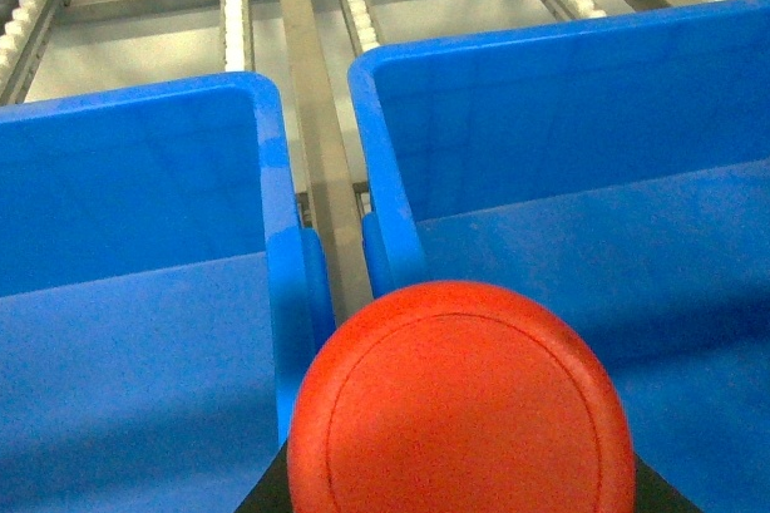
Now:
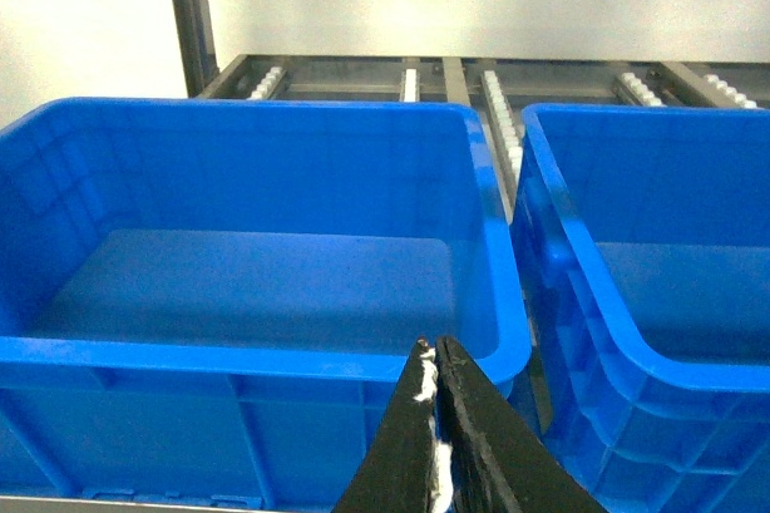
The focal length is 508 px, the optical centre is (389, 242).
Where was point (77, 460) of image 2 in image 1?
out of view
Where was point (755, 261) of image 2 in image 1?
[682, 195]
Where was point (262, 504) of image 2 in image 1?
out of view
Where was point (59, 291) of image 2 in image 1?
out of view
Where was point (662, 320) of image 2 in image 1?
[582, 315]
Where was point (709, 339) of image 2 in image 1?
[639, 331]
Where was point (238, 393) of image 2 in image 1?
out of view
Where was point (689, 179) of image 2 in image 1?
[601, 115]
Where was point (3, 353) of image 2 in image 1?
out of view
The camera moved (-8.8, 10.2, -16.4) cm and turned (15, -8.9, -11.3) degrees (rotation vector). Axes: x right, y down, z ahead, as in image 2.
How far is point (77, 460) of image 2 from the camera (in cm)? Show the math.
Same point in image 1: out of view, so can't triangulate
Depth ≈ 30.7 cm
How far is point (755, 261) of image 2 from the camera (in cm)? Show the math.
Same point in image 1: (682, 195)
Lens distortion: small
Without the rotation = (682, 195) rotated by (-15, 8.9, 11.3) degrees = (799, 407)
Shift in y = 407 − 261 = 146 px
Pixels from centre = 407 − 242 = 165 px
Depth = (focal length × move down − pixels from centre × move ahead) ÷ shift = (508 × 10.2 − 165 × (-16.4)) ÷ 146 = (5181.6 − (-2706)) ÷ 146 = 7887.6 ÷ 146 = 54.0 cm
